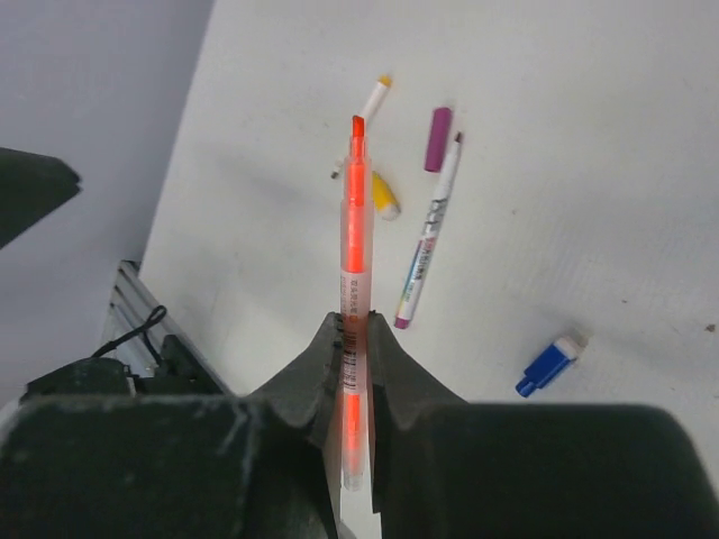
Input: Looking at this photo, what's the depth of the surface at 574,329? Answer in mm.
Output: 229 mm
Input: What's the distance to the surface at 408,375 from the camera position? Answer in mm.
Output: 91 mm
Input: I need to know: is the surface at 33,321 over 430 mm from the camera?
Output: Yep
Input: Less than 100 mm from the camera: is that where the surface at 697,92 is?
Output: Nope
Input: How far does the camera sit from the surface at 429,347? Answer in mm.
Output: 287 mm
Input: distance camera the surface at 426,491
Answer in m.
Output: 0.033 m
